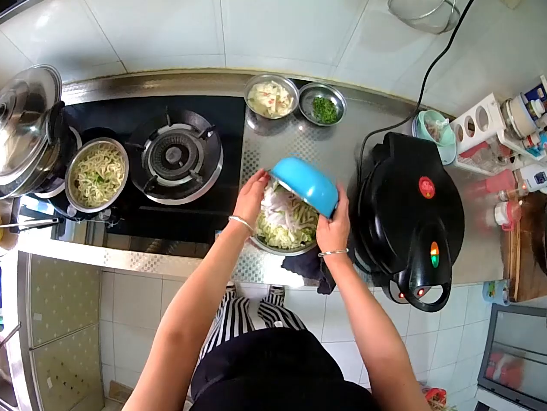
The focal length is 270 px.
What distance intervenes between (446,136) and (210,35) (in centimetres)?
75.0

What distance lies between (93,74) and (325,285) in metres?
0.902

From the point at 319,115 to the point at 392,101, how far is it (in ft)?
0.892

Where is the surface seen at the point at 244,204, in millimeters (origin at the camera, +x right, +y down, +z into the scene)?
(-50, -2, 463)

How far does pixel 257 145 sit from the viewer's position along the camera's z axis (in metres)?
0.698

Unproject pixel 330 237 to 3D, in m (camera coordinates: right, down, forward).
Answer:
(0.108, 0.059, 0.490)

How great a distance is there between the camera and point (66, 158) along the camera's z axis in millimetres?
559

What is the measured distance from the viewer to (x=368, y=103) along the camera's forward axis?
745 mm

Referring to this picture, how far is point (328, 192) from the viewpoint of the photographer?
19.25 inches

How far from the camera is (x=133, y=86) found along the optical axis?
66.8 cm

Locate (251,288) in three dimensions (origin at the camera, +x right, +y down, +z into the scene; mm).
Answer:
(-108, 425, 1313)

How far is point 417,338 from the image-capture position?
1.408 metres

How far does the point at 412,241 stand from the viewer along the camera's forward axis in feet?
1.821

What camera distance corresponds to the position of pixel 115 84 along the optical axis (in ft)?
2.140

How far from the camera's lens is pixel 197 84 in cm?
69.7
